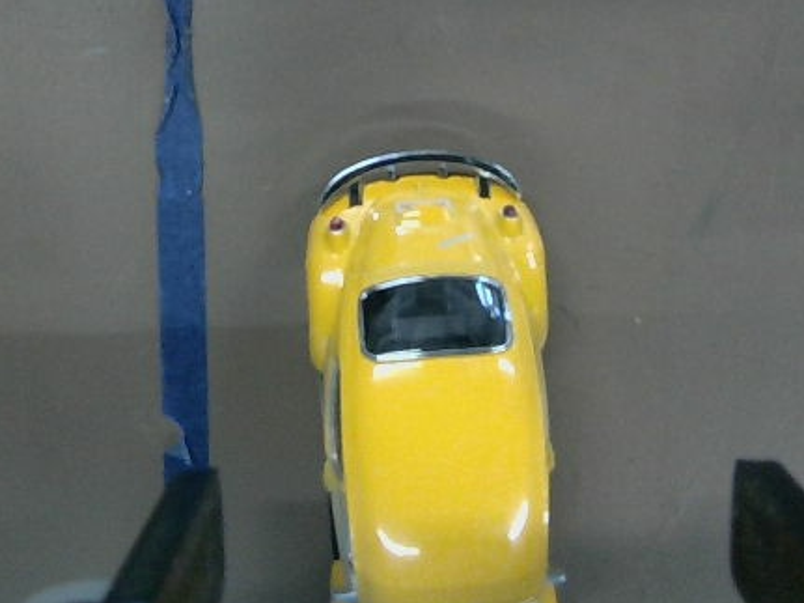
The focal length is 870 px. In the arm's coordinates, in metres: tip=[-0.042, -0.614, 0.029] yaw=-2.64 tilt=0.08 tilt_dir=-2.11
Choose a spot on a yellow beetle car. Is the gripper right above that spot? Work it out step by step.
Yellow beetle car: pixel (437, 437)
Where the gripper would land: (470, 488)
Offset right in the picture ≈ -0.006 m
Offset up in the picture ≈ 0.014 m
Picture right, in the arm's axes = (cos(yaw), sin(yaw)) = (cos(-2.64), sin(-2.64)) = (-0.877, -0.481)
Picture up, in the arm's axes = (-sin(yaw), cos(yaw)) = (0.481, -0.877)
Move = offset right × picture right + offset up × picture up = -0.006 × (-0.877, -0.481) + 0.014 × (0.481, -0.877) = (0.012, -0.009) m
Target = tip + move = (-0.042, -0.614) + (0.012, -0.009) = (-0.030, -0.623) m
Length of the move = √(0.012² + (-0.009)²) = 0.015 m
Lined up (within 0.02 m)? 0.015 < 0.02, so yes
